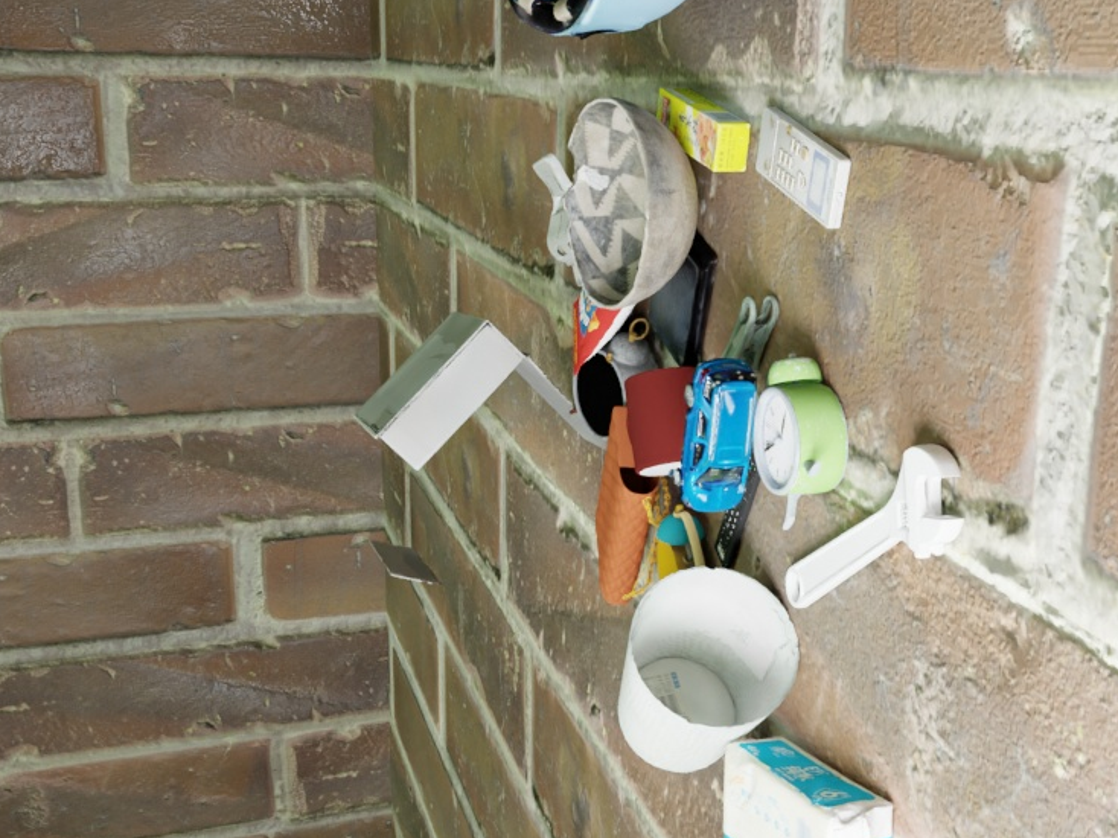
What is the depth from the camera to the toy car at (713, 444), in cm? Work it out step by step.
Edges: (725, 357), (712, 513)
True size across the line of sight ≈ 11.6 cm
Size in the image = √((725 - 712)² + (513 - 357)²) = 157 px
Focal length ≈ 1400 px
Distance = focal length · true size / size in the image = 1400 · 11.6 / 157 = 103.4 cm
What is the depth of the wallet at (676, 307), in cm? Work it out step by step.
Edges: (697, 234), (678, 365)
True size across the line of sight ≈ 11.9 cm
Size in the image = √((697 - 678)² + (365 - 234)²) = 132 px
Distance = focal length · true size / size in the image = 1400 · 11.9 / 132 = 126.2 cm
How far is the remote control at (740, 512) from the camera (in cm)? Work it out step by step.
Edges: (751, 468), (721, 567)
True size across the line of sight ≈ 8.7 cm
Size in the image = √((751 - 721)² + (567 - 468)²) = 103 px
Distance = focal length · true size / size in the image = 1400 · 8.7 / 103 = 118.3 cm
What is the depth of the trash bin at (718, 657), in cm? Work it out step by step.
Edges: (696, 566), (696, 772)
True size across the line of sight ≈ 16.8 cm
Size in the image = 772 - 566 = 206 px
Distance = focal length · true size / size in the image = 1400 · 16.8 / 206 = 114.2 cm
